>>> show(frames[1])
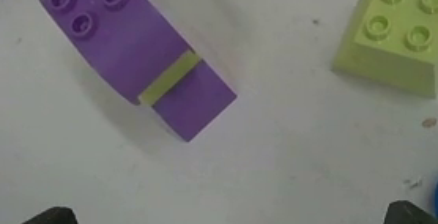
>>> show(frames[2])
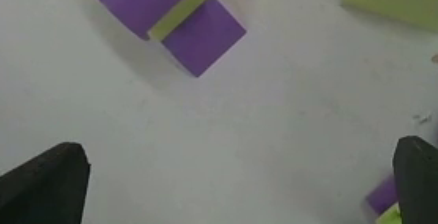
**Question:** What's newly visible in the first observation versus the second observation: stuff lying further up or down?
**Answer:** up

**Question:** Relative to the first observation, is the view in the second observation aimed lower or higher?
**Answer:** lower

